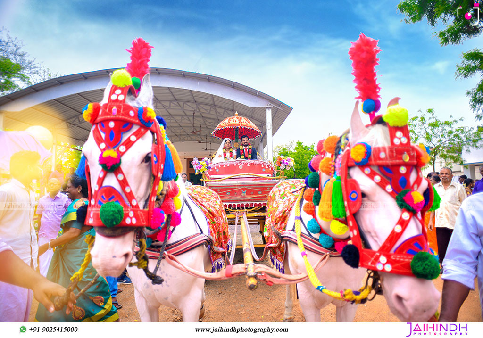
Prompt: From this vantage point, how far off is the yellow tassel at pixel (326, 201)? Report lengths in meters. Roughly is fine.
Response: ~1.30 m

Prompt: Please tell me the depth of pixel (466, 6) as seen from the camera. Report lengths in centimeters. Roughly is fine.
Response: ~166 cm

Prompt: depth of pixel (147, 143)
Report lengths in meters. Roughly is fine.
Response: ~1.23 m

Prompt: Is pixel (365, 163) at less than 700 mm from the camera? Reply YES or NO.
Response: NO

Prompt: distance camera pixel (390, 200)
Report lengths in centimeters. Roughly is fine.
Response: ~110 cm

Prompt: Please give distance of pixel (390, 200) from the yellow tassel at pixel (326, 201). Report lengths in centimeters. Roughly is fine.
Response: ~28 cm

